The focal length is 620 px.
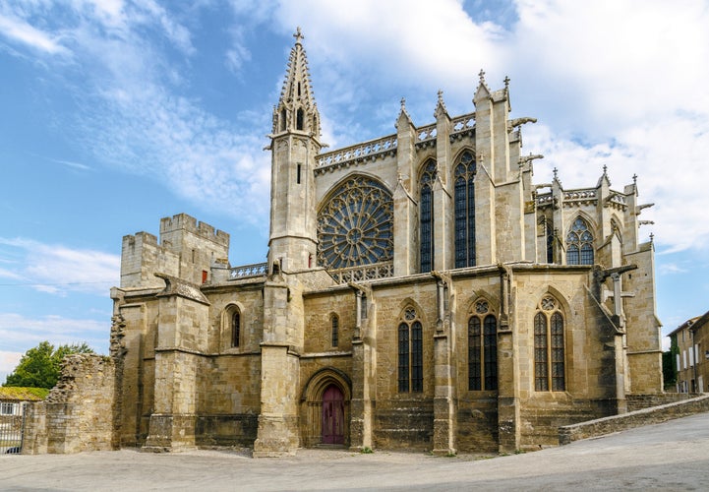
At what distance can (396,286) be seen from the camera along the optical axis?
74.6ft

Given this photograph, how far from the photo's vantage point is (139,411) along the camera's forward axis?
24.4 meters

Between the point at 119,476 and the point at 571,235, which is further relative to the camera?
the point at 571,235

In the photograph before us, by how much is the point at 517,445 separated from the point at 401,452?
3933 mm

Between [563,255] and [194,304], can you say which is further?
[563,255]

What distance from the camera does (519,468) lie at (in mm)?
11484

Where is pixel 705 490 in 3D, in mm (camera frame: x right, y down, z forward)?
(4000, 2785, 7098)

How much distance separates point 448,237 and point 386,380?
823 cm

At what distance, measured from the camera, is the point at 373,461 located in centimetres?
1795

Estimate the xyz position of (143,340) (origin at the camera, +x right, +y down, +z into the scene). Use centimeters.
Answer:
(-858, 385, 2527)

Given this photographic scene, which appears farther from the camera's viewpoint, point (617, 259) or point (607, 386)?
point (617, 259)

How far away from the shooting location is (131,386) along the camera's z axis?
24891 mm

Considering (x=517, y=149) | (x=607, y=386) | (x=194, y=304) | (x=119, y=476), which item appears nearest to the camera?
(x=119, y=476)

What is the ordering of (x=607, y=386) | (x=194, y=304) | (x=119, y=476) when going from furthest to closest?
(x=194, y=304)
(x=607, y=386)
(x=119, y=476)

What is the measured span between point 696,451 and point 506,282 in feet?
33.0

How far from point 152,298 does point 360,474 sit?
14037mm

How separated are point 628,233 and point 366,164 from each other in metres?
14.9

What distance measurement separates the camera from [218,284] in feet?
82.6

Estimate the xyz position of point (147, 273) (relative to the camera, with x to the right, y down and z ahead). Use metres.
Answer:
(-11.34, 1.48, 34.03)

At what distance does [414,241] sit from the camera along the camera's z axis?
1137 inches

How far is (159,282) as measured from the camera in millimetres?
34719

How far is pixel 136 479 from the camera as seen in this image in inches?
591

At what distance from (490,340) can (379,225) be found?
11.3 metres
